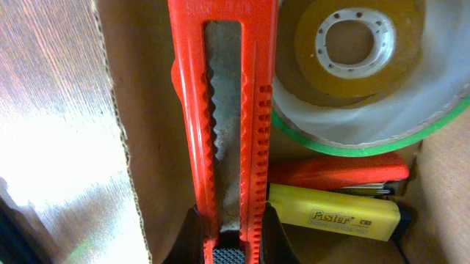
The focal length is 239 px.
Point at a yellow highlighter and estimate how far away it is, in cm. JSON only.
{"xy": [334, 213], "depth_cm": 14.6}
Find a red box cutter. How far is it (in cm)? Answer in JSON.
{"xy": [224, 110], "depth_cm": 6.9}
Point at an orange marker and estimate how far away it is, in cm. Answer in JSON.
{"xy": [338, 172], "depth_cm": 15.1}
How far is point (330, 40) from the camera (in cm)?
13.4
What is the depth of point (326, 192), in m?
0.15
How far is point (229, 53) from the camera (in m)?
0.06
